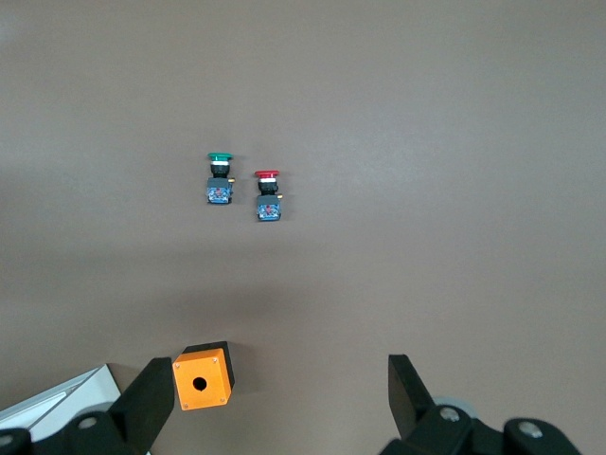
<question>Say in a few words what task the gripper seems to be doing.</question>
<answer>Picking up small push-button switches</answer>
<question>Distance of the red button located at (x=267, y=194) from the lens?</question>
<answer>57.2 centimeters</answer>
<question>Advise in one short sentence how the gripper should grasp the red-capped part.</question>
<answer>Grip it gently by the sides of its body, so that the red cap isn't pressed.</answer>
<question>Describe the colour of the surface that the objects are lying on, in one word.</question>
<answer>Grey</answer>
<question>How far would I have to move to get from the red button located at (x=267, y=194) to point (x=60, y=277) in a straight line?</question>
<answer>37.7 centimeters</answer>
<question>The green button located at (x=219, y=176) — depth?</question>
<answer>57.0 centimeters</answer>
